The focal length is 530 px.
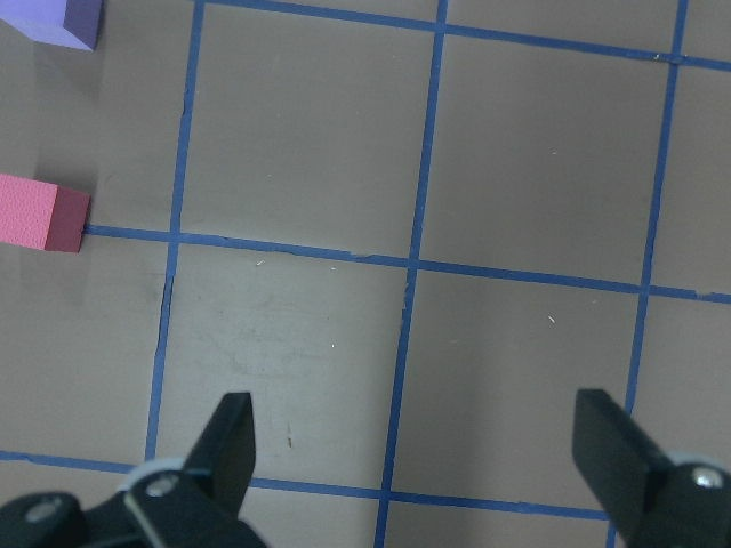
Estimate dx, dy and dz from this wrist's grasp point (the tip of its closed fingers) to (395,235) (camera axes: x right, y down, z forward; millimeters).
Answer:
(10, -76, 378)

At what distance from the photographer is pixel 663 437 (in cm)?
55.1

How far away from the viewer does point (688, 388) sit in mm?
551

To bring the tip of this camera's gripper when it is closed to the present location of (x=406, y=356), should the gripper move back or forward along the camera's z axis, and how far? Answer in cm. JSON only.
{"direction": "forward", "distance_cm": 38.1}

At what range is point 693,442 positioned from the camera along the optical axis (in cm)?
55.3

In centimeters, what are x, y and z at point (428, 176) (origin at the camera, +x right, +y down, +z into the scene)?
(5.4, -9.7, 53.7)

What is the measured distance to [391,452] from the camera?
1.777 ft

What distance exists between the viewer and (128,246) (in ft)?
1.732

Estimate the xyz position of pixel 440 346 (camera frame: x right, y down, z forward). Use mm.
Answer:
(66, 75, 541)

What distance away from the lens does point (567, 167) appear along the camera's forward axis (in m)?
0.541

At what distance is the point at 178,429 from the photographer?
0.534m

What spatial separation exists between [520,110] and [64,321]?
0.501m

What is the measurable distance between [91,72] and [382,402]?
435mm

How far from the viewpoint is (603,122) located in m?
0.542

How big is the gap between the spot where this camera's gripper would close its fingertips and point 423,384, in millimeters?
391

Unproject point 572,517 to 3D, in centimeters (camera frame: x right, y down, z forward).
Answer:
(20.4, 25.3, 54.9)

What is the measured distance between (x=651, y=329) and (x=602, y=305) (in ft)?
0.189

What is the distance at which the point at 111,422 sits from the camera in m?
0.531

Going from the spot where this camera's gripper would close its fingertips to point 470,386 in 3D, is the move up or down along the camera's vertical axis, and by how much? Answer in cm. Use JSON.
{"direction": "down", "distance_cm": 7.7}

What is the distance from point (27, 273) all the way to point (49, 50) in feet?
0.722

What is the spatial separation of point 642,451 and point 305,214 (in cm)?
45.2

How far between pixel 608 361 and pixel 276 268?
0.350m
